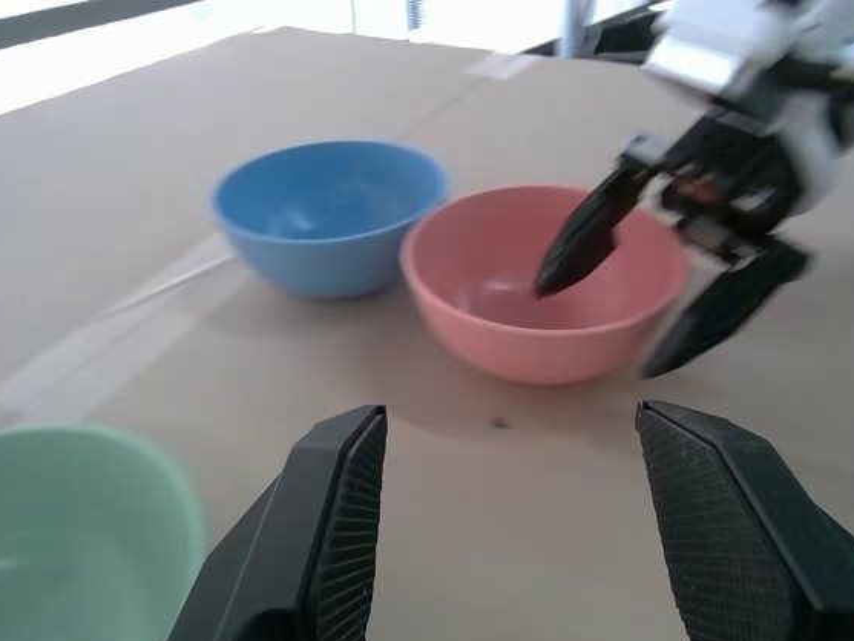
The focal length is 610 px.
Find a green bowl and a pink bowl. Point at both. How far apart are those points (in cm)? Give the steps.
Green bowl: pixel (85, 624), depth: about 21.3 cm
Pink bowl: pixel (469, 259), depth: about 33.9 cm
Difference across the image: about 20.8 cm
Depth difference = 33.9 - 21.3 = 12.6 cm
Straight-line distance = sqrt(difference across the image^2 + depth difference^2) = sqrt(20.8^2 + 12.6^2) = 24.3 cm
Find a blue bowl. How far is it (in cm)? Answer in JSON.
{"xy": [316, 215], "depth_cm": 40.5}
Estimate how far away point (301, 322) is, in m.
0.349
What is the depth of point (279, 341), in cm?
33.7
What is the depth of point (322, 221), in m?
0.406
